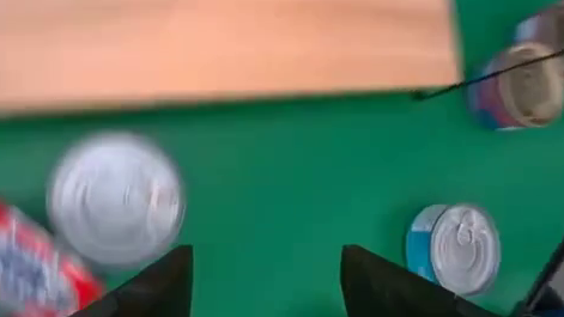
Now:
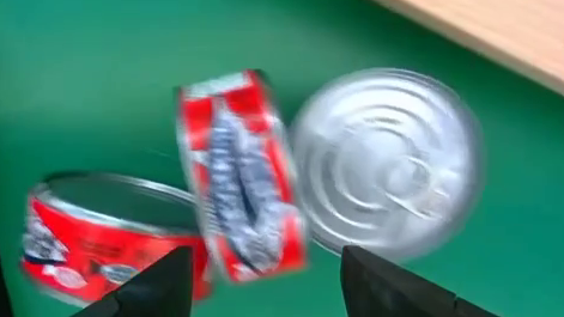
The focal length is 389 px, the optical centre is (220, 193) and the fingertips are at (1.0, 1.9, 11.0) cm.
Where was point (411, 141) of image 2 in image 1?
[128, 172]
